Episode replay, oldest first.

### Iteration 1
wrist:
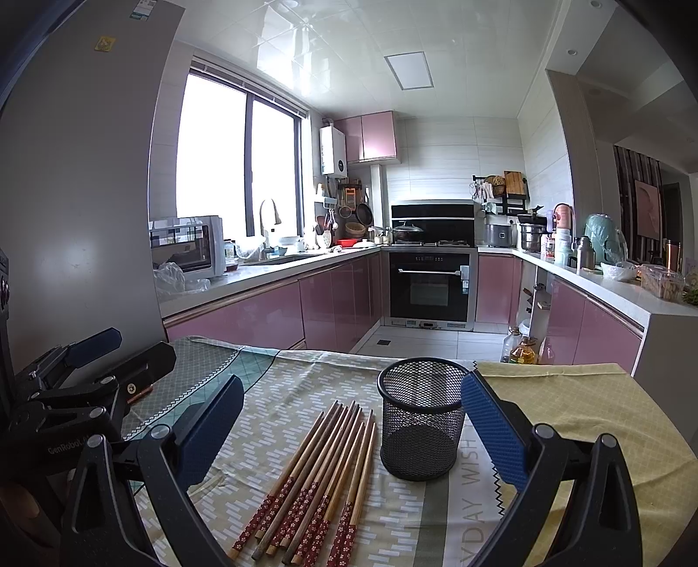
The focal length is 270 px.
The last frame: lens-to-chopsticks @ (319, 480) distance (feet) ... 0.7
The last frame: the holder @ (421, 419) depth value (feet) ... 0.6

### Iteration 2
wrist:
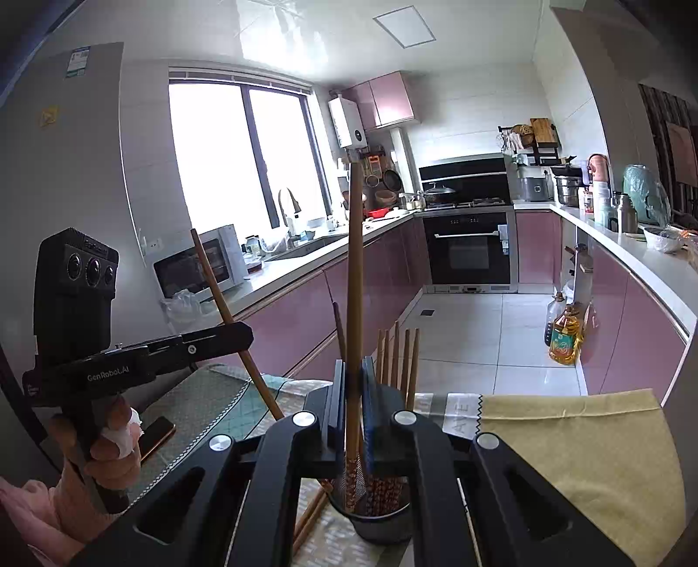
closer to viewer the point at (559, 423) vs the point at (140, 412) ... point at (559, 423)

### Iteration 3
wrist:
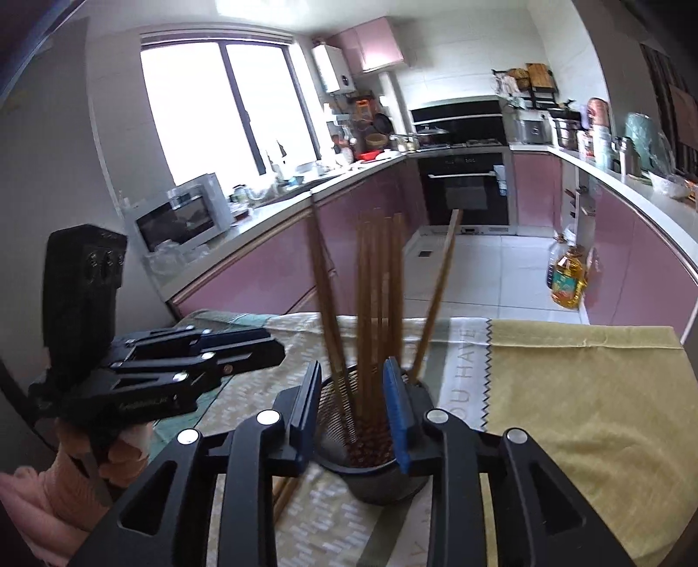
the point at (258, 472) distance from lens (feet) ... 0.2
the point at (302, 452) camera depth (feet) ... 0.2
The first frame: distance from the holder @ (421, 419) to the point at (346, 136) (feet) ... 10.0

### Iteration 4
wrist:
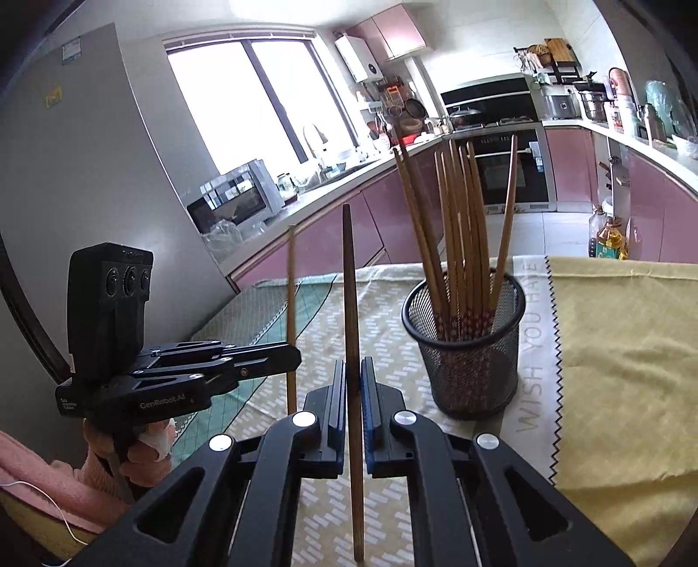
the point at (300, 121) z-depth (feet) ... 5.5
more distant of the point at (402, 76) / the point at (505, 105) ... point at (402, 76)
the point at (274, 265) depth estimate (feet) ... 2.7

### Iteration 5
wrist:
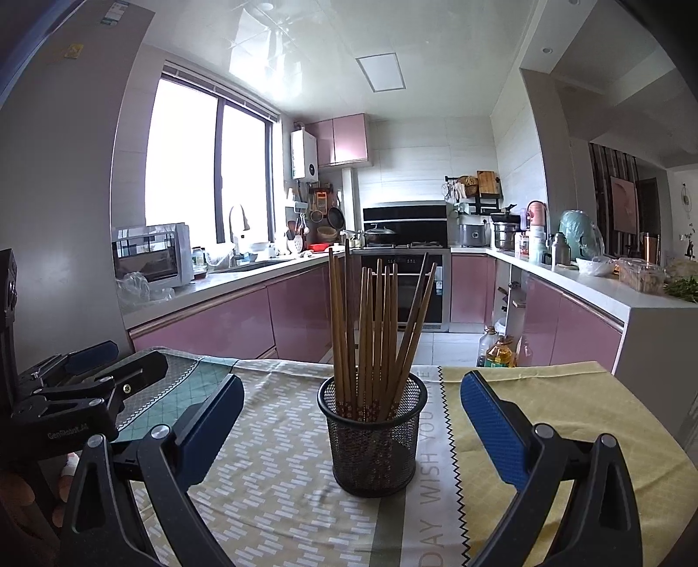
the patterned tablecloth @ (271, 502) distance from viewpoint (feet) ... 0.6
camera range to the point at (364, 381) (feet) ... 0.8
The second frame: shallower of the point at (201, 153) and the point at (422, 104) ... point at (201, 153)
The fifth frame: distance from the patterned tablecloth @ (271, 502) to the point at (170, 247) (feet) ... 3.1

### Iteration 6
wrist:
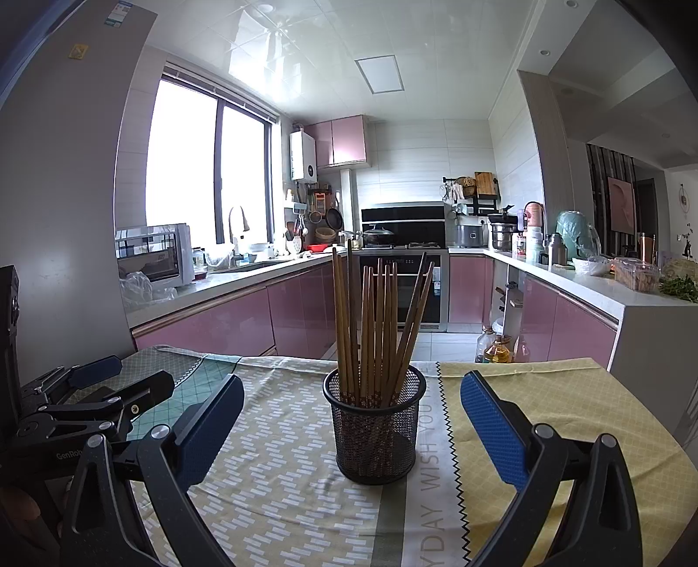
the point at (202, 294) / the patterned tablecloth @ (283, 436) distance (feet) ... 2.4
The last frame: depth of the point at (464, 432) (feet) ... 0.9
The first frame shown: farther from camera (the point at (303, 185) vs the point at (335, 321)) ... point at (303, 185)
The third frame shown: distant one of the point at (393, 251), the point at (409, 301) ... point at (409, 301)
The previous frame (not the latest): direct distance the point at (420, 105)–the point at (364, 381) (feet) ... 9.4
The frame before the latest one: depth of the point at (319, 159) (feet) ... 8.6
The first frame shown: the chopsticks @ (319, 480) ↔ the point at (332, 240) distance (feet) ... 8.2
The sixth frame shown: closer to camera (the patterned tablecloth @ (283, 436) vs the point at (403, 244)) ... patterned tablecloth @ (283, 436)
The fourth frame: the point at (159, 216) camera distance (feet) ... 1.6
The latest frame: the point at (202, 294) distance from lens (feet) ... 2.7
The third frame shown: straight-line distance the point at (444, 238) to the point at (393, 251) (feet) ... 7.6
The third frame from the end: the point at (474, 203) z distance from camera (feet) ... 0.6
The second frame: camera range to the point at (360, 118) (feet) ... 7.6
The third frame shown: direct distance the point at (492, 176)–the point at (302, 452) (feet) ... 7.6
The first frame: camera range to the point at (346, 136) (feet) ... 8.4
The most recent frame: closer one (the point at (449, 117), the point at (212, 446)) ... point at (212, 446)
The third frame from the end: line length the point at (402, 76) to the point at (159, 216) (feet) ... 9.3
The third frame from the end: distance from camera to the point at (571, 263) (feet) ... 0.9
